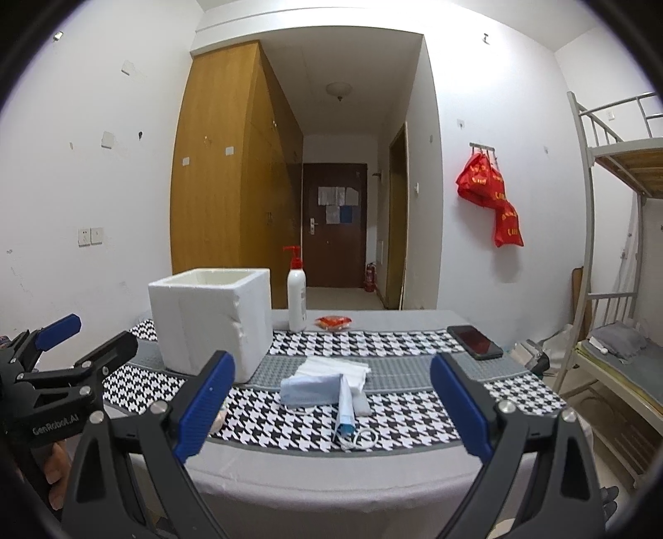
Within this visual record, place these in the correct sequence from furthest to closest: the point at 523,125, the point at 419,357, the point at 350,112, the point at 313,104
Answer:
the point at 350,112 → the point at 313,104 → the point at 523,125 → the point at 419,357

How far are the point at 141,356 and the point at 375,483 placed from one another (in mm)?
492

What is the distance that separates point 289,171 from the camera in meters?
2.895

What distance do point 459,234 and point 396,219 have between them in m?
1.497

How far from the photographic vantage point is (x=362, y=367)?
39.0 cm

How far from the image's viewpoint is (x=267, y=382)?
382 mm

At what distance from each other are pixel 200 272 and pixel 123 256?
1.099 metres

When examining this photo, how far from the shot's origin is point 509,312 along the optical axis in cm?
146.8

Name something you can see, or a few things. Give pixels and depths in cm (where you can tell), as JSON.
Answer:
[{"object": "black phone", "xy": [475, 342], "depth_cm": 47.8}, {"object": "folded white cloth", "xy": [336, 369]}, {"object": "blue face mask", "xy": [315, 388], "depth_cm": 32.4}, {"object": "wardrobe", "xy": [232, 174], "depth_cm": 146.5}, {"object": "red packet", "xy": [334, 321], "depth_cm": 59.9}, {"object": "pump bottle", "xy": [297, 301], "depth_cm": 57.1}]

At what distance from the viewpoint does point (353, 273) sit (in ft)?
13.481

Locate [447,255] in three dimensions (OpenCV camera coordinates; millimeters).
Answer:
(693, -161, 1419)

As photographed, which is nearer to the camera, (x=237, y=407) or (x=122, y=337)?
(x=122, y=337)

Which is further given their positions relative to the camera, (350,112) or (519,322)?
(350,112)

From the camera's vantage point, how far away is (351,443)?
0.255 meters

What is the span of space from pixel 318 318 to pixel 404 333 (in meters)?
0.214

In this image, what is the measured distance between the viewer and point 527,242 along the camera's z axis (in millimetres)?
1366

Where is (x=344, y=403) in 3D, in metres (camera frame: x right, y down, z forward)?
(0.014, 0.144, 0.279)

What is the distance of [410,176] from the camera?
6.645 ft
